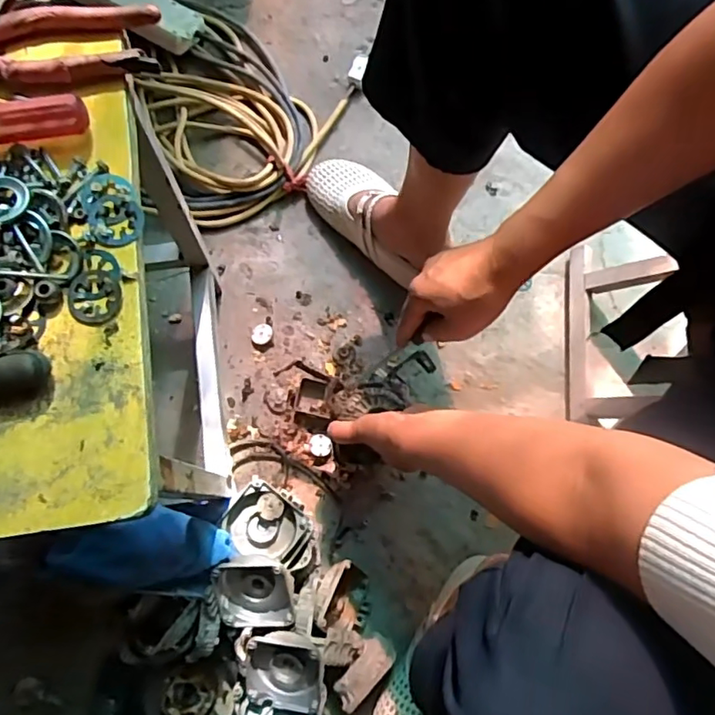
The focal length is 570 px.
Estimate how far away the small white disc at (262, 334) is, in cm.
78.8
